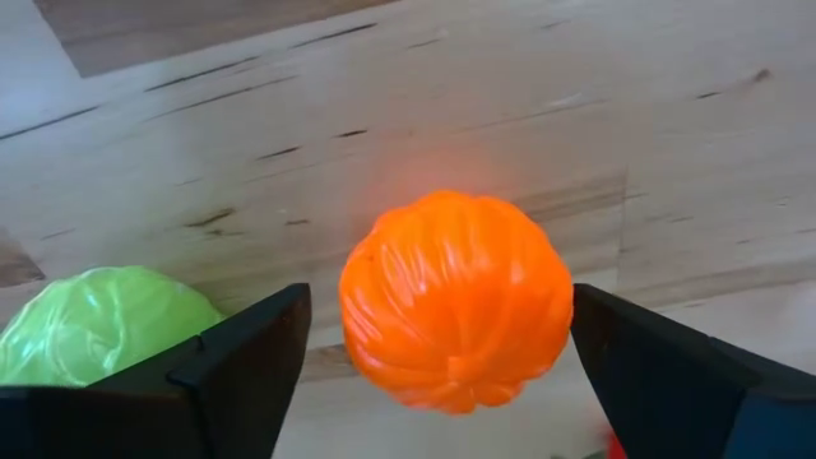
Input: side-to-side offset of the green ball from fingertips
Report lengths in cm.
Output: left by 7.0 cm
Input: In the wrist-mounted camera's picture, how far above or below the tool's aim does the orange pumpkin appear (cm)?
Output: up by 2.0 cm
